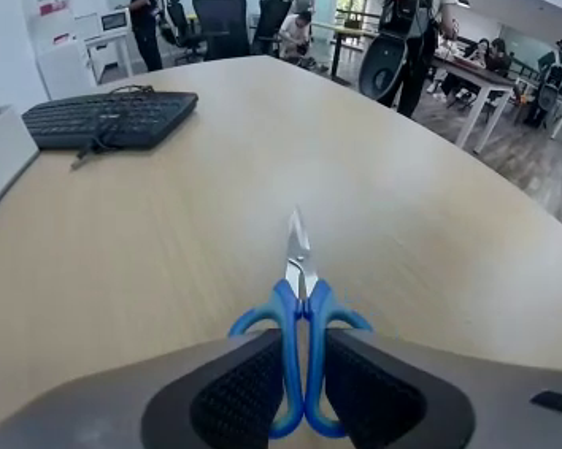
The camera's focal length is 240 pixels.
Query: Find the distance between point (486,62) and the camera. Give it in cm. Number only.
Result: 185.5
Query: How much further from the lens than point (145,207) is point (300,170), in cm? Number only.
Result: 4.4
Query: Relative to point (162,202), how far back does point (413,105) sit, in cm? Number only.
Result: 123.3
Query: Of the two, point (99,70) and point (310,188), which is closest to the camera?
Result: point (310,188)
Query: Straight-line distance, point (145,207) to point (162,202), in cm? Number only.
Result: 1.6
Query: Checking: how far is point (300,170) from point (413,105), in cm? Number only.
Result: 169.5
Query: how far apart point (486,62) and point (99,70)
Give it in cm. Number only.
Result: 515.4
